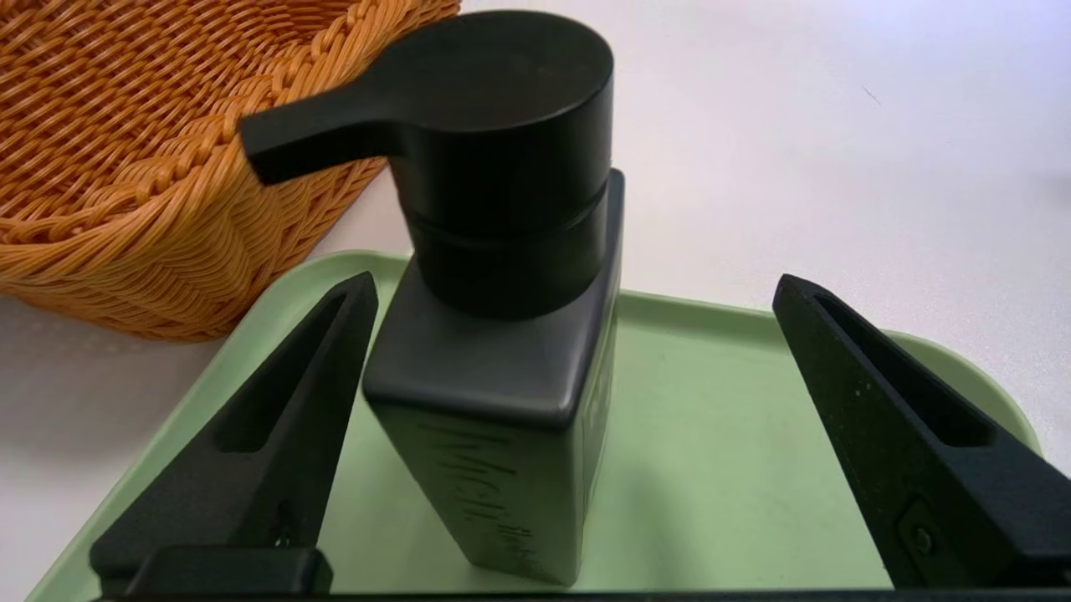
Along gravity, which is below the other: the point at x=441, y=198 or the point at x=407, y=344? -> the point at x=407, y=344
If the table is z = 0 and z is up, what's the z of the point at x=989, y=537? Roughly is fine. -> 99 mm
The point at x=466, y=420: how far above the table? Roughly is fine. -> 102 mm
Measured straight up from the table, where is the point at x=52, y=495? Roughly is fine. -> 0 mm
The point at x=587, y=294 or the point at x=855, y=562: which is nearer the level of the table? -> the point at x=855, y=562
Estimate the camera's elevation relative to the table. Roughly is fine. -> 171 mm
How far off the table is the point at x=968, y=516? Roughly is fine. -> 98 mm
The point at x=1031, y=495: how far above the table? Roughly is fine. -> 99 mm
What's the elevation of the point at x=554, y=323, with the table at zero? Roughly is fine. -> 105 mm
